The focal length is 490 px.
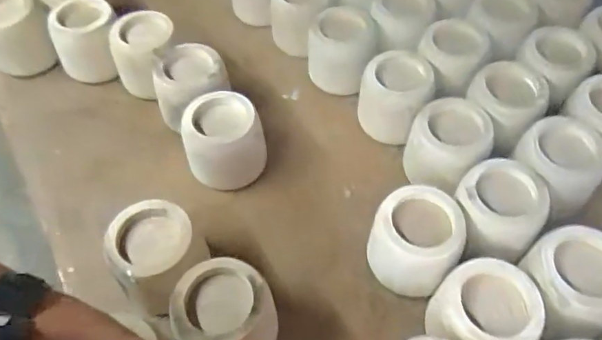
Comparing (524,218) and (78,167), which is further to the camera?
(78,167)

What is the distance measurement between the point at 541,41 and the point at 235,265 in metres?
0.67

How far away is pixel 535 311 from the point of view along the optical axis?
60.2 centimetres

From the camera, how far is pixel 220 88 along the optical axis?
84.6 cm

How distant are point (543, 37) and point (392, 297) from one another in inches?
21.22

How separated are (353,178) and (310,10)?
0.35 m

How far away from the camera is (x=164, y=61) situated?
871 millimetres

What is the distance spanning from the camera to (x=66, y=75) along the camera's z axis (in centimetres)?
98.2

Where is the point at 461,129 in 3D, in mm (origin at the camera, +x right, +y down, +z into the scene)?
(257, -65, 781)

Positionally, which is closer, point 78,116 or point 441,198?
point 441,198

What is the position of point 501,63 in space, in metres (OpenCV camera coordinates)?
(0.342, -0.181, 0.833)

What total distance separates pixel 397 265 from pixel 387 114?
283 millimetres

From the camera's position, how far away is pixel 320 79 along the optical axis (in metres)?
0.96

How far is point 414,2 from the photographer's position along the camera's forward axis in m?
0.98

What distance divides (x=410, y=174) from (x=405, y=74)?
0.583 feet

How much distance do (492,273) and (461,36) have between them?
0.45 m

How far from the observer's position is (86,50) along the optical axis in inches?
36.46

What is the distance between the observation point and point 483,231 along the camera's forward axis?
697 mm

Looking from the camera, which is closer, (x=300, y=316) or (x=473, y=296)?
(x=473, y=296)

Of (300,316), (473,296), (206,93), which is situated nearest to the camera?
(473,296)

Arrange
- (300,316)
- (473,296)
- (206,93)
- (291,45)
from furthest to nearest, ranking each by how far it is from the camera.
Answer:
(291,45) > (206,93) > (300,316) > (473,296)

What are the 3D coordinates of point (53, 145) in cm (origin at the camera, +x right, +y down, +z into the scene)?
(-47.6, -4.6, 95.7)

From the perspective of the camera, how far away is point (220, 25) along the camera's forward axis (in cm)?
110.8
